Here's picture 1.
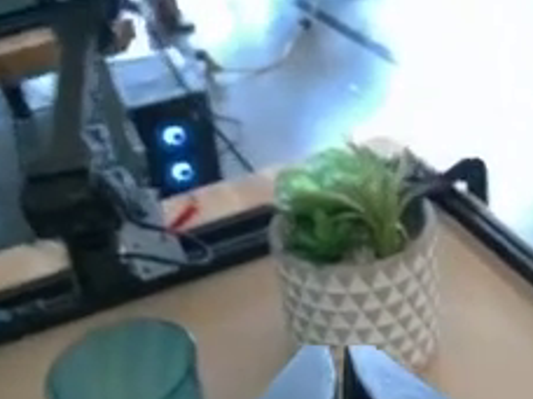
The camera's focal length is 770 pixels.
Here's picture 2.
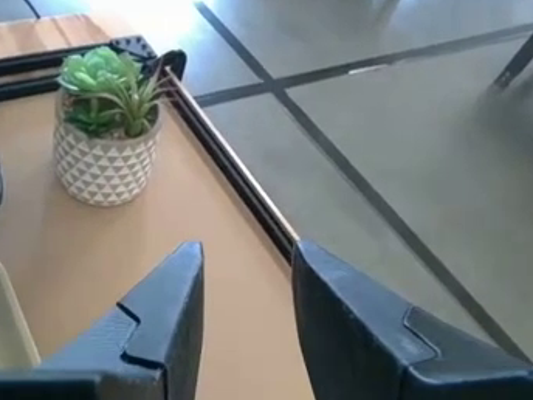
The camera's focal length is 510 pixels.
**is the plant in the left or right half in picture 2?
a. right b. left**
b. left

